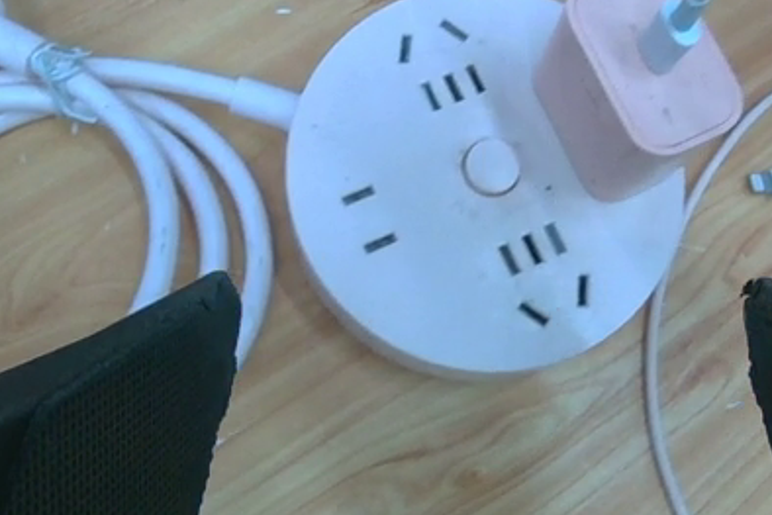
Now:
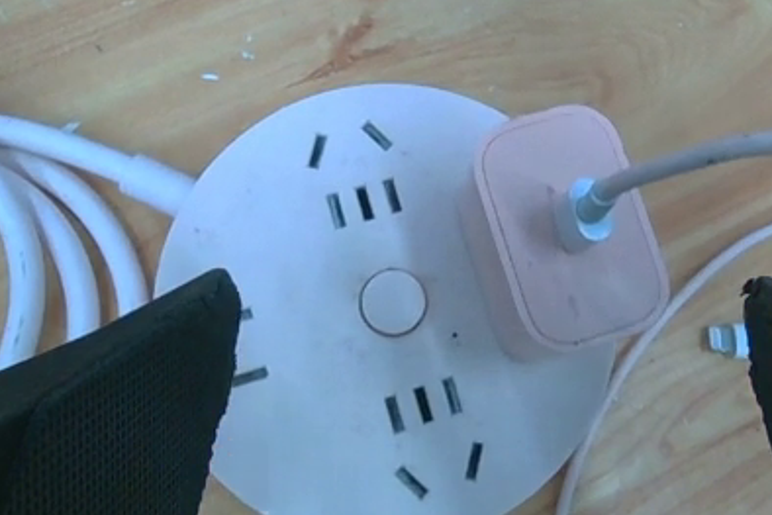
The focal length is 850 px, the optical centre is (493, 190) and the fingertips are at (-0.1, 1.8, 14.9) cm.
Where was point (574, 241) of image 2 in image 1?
[663, 60]
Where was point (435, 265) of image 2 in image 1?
[522, 131]
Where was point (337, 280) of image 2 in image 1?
[441, 154]
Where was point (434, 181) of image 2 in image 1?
[508, 62]
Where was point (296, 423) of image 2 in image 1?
[428, 276]
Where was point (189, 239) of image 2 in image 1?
[308, 135]
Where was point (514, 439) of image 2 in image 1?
[613, 268]
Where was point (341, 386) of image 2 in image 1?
[460, 241]
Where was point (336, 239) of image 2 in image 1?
[433, 120]
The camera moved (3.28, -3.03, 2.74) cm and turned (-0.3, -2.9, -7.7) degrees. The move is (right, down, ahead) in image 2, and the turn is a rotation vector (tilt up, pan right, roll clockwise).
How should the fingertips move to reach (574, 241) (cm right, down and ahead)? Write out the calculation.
Same point in image 1: (663, 60)
Lens distortion: small
Without the rotation = (663, 60) rotated by (0.3, 2.9, 7.7) degrees = (725, 81)
Disparity in y = 81 - 241 = -160 px
Pixels from centre = 81 - 190 = -109 px
Depth = (focal length × move down - pixels from centre × move ahead) / disparity = (850 × (-3.03) - (-109) × 2.74) / (-160) = (-2575.5 - (-298.66)) / (-160) = -2276.84 / (-160) = 14.2 cm
Right of the camera = (x - centre x) × depth / focal length = (574 - 493) × 14.2 / 850 = 1.4 cm
Down from the camera = (y - centre y) × depth / focal length = (241 - 190) × 14.2 / 850 = 0.9 cm
Offset = (right, down, depth) - fingertips = (1.4, 0.9, 14.2) - (-0.1, 1.8, 14.9) = (1.5, -0.9, -0.7) cm
Would closing now pinch that exact spot? maybe
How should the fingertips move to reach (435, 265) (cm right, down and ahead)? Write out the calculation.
Same point in image 1: (522, 131)
Lens distortion: small
Without the rotation = (522, 131) rotated by (0.3, 2.9, 7.7) degrees = (573, 134)
Disparity in x = 573 - 435 = 138 px
Pixels from centre = 573 - 493 = 80 px
Depth = (focal length × move right - pixels from centre × move ahead) / disparity = (850 × 3.28 - 80 × 2.74) / 138 = (2788 - 219.2) / 138 = 2568.8 / 138 = 18.6 cm
Right of the camera = (x - centre x) × depth / focal length = (435 - 493) × 18.6 / 850 = -1.3 cm
Down from the camera = (y - centre y) × depth / focal length = (265 - 190) × 18.6 / 850 = 1.6 cm
Offset = (right, down, depth) - fingertips = (-1.3, 1.6, 18.6) - (-0.1, 1.8, 14.9) = (-1.2, -0.2, 3.7) cm
Would closing now pinch that exact spot? no
